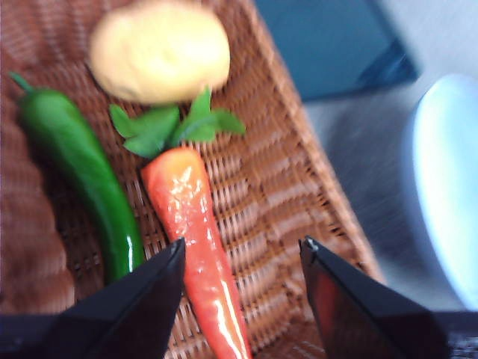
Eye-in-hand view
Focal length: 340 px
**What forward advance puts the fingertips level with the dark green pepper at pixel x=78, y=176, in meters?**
0.066 meters.

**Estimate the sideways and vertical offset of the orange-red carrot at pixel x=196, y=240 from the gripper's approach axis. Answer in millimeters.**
Left by 29 millimeters / down by 33 millimeters.

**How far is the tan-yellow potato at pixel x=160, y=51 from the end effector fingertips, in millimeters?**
142 millimeters.

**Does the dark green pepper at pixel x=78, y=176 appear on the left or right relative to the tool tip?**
Left.

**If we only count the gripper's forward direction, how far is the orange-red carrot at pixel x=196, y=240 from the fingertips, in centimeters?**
6.3 centimeters.

